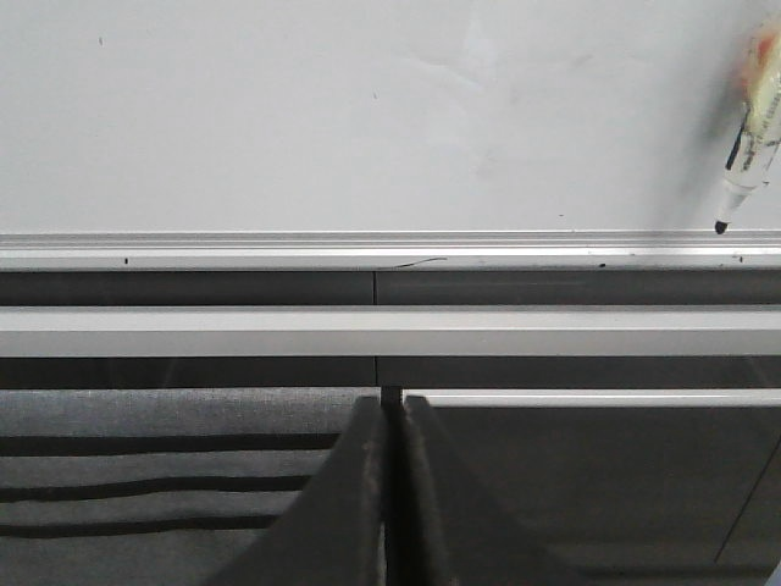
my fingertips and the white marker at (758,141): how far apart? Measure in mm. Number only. 195
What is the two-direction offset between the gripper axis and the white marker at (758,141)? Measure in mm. right: 140, up: 37
